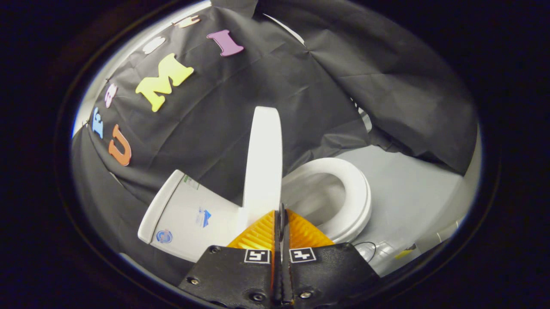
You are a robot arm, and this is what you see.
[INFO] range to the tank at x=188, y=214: 33.1 cm
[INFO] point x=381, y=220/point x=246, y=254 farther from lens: point x=381, y=220
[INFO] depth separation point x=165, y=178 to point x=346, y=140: 31.7 cm
